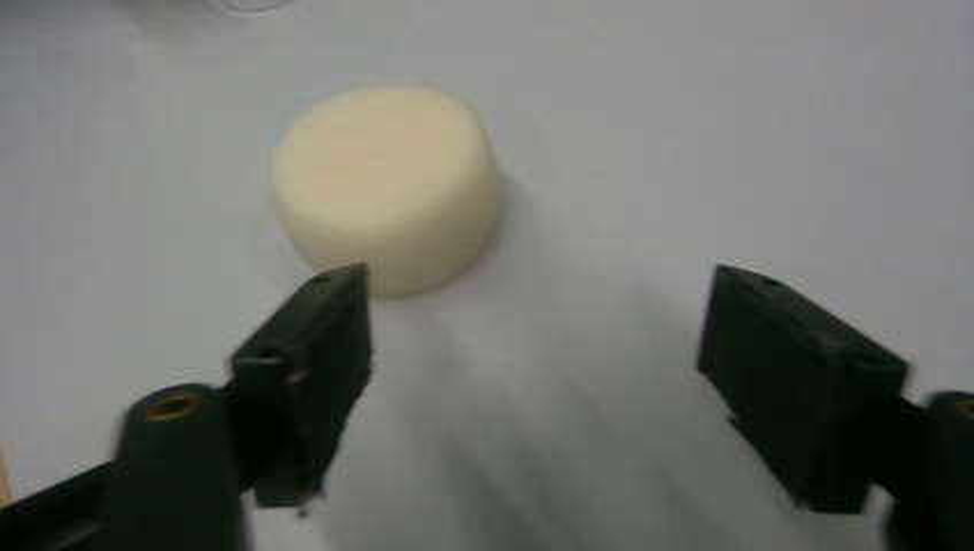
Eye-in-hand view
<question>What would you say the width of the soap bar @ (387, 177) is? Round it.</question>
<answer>0.06 meters</answer>
